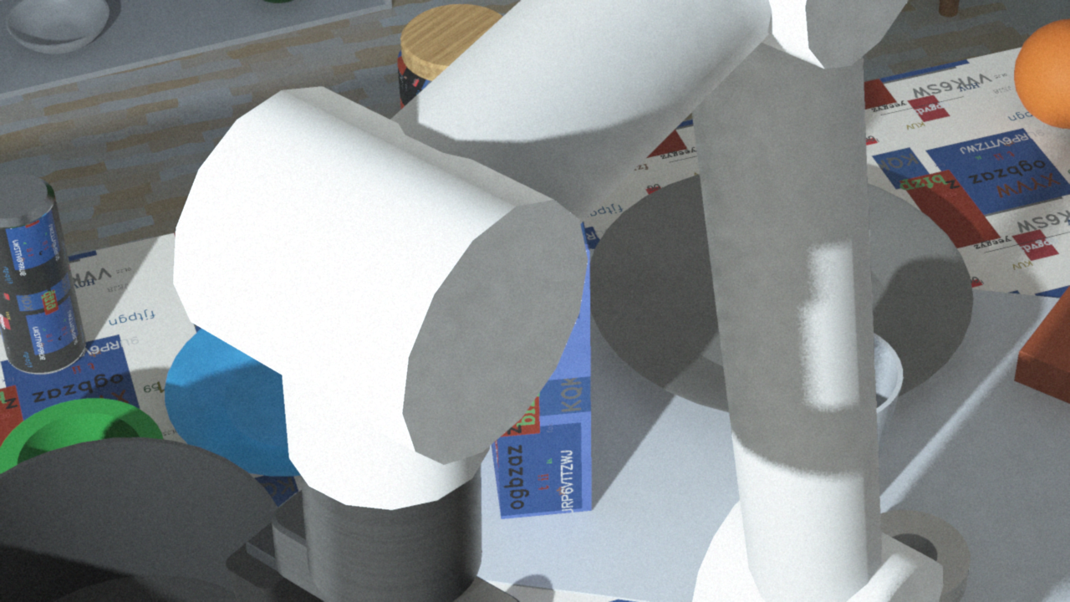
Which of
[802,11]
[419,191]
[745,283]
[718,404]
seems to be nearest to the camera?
[419,191]

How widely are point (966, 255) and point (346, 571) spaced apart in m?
0.898

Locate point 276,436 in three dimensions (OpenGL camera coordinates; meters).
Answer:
(-0.166, -0.087, -1.415)

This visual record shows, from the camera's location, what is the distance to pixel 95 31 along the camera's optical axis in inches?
124.66

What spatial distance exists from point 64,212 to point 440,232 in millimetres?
2382

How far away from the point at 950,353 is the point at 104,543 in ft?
1.806

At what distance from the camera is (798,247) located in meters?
0.868

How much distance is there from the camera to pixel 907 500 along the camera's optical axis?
1.366 metres

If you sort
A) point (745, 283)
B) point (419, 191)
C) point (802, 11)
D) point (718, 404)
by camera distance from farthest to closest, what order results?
point (718, 404)
point (745, 283)
point (802, 11)
point (419, 191)

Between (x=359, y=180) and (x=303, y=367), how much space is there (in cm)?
5.9

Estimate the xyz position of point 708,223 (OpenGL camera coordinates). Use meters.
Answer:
(0.070, 0.031, -0.895)

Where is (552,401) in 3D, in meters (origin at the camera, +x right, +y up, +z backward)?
(0.011, -0.059, -1.299)

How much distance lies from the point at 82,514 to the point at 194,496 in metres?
0.069

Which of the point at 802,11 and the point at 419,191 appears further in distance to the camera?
the point at 802,11

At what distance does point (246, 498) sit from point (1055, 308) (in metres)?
0.556

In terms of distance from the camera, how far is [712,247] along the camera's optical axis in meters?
0.903

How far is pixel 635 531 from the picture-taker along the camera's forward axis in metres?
1.352

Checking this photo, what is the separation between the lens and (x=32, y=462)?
4.099ft

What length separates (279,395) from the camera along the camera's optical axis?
4.734 feet

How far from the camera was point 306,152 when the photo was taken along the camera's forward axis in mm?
660

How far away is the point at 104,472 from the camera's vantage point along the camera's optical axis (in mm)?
1274

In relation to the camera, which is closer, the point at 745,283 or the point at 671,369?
the point at 745,283
